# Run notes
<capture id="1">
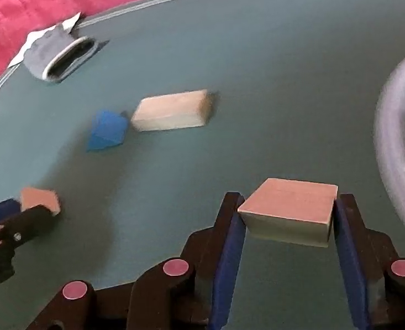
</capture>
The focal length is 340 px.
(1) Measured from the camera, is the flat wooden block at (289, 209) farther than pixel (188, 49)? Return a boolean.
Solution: False
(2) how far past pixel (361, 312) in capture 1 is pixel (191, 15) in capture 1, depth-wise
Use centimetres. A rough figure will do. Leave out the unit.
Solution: 35
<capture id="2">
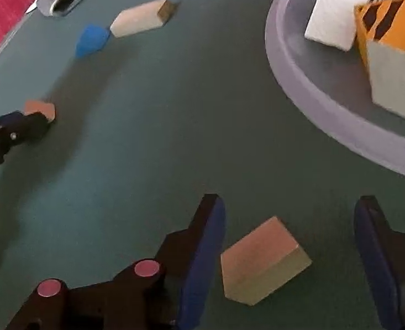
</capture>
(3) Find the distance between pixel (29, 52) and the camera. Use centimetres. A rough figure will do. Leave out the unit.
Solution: 43
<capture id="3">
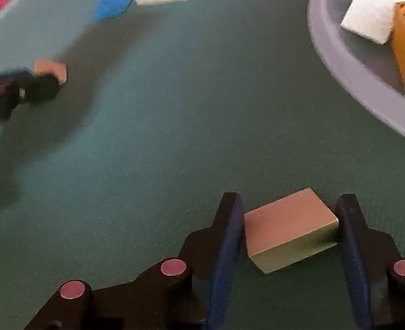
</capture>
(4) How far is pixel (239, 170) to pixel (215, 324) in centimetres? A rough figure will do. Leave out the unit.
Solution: 9
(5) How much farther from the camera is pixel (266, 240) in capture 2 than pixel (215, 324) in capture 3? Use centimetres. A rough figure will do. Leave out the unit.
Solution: 5
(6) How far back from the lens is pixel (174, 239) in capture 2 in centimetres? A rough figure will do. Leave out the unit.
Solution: 10
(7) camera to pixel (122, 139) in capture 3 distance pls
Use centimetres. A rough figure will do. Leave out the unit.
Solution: 20
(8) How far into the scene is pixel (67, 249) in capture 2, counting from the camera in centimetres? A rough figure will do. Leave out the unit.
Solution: 19
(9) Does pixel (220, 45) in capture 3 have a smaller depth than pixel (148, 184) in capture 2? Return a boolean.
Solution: False
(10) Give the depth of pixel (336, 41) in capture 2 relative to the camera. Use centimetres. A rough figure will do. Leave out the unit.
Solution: 17
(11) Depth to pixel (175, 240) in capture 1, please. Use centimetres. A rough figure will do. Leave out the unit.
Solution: 20
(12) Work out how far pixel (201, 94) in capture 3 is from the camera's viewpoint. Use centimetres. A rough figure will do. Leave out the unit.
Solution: 20
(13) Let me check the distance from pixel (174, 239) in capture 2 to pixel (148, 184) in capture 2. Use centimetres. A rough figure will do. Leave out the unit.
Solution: 9
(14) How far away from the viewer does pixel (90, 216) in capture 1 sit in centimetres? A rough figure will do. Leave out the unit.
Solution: 24
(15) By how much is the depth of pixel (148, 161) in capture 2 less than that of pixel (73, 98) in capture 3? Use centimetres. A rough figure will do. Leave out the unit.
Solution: 4
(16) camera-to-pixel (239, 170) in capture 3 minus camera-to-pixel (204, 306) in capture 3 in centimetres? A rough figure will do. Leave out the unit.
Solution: 8
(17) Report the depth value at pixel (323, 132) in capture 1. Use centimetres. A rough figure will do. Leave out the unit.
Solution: 21
